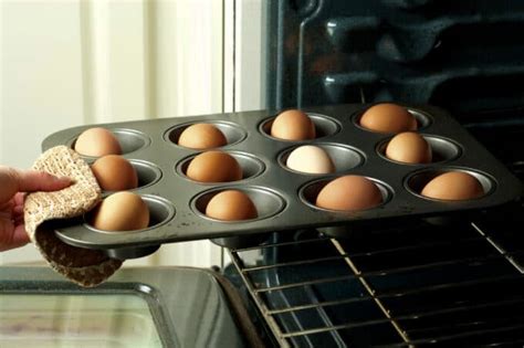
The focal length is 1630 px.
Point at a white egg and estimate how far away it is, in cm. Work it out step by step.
Position in the image: (310, 160)
Edges: (287, 157), (334, 165)
Apparent span = √((334 - 287)² + (165 - 157)²) = 48 px
Real span ≈ 4.2 cm
Distance from the camera = focal length × real span / apparent span = 1630 × 4.2 / 48 = 142.6 cm
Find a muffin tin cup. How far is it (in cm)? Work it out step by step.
Position in the image: (260, 202)
Edges: (198, 214), (283, 208)
Apparent span = √((283 - 198)² + (214 - 208)²) = 85 px
Real span ≈ 7.3 cm
Distance from the camera = focal length × real span / apparent span = 1630 × 7.3 / 85 = 140.0 cm
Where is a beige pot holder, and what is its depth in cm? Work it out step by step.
Position in the image: (65, 209)
Edges: (52, 148), (82, 285)
Apparent span = √((82 - 52)² + (285 - 148)²) = 140 px
Real span ≈ 11.7 cm
Distance from the camera = focal length × real span / apparent span = 1630 × 11.7 / 140 = 136.2 cm
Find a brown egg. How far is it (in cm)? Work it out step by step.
Position in the image: (349, 193)
Edges: (316, 198), (379, 191)
Apparent span = √((379 - 316)² + (198 - 191)²) = 63 px
Real span ≈ 5.3 cm
Distance from the camera = focal length × real span / apparent span = 1630 × 5.3 / 63 = 137.1 cm
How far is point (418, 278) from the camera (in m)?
1.574
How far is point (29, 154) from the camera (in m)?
1.878
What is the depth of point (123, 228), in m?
1.331
